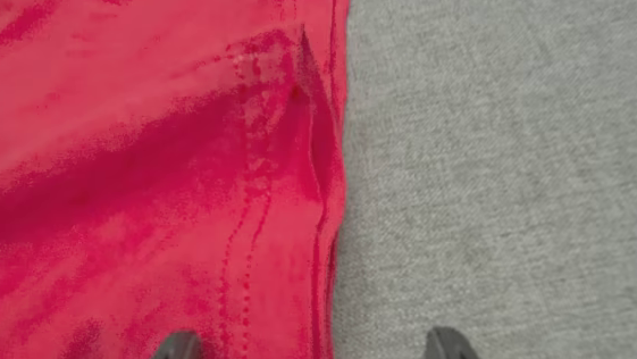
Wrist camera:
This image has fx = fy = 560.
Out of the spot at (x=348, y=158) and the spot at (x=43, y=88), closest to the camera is the spot at (x=348, y=158).
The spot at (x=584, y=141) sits 12.5 centimetres from the camera.
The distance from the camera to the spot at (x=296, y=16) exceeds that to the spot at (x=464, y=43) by 2.5 centimetres.
